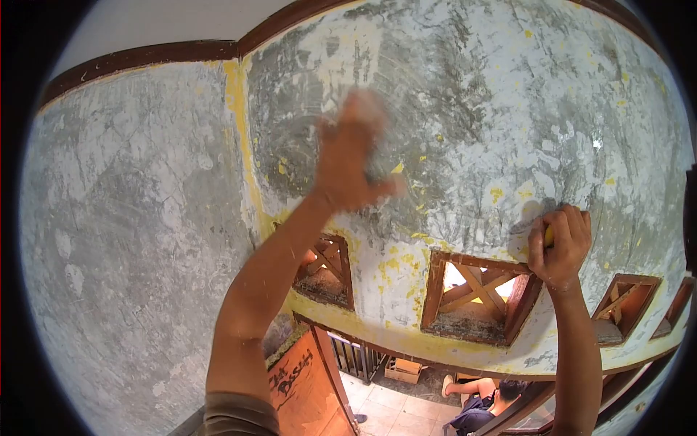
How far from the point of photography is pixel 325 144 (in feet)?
1.12

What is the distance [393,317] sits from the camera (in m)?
0.43

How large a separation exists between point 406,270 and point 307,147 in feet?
0.90

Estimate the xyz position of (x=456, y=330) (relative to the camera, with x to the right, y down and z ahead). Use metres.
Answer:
(0.193, 0.225, 0.382)

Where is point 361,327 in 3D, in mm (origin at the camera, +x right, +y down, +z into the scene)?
(1, 260, 498)

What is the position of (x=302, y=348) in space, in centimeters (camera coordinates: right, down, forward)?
(-18.3, 40.1, 59.4)

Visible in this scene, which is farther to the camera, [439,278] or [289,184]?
[289,184]

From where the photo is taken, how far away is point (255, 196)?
49.6cm

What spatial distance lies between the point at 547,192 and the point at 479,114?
135 millimetres

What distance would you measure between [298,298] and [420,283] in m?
0.38

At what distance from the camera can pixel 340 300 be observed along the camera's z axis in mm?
506

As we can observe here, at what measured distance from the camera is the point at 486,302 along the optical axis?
1.177 feet

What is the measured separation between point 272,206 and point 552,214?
0.52 m

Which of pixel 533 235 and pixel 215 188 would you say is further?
pixel 215 188

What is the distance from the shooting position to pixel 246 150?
448mm

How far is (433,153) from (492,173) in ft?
0.27

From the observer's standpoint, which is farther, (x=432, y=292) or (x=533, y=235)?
(x=432, y=292)

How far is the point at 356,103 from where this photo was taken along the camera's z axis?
0.30 meters

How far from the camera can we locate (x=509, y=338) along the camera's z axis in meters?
0.32

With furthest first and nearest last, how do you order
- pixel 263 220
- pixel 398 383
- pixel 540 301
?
pixel 398 383 > pixel 263 220 > pixel 540 301

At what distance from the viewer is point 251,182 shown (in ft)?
1.57

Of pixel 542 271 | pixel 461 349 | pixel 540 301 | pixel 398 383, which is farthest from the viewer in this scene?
pixel 398 383

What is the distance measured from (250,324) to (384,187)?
27.2cm
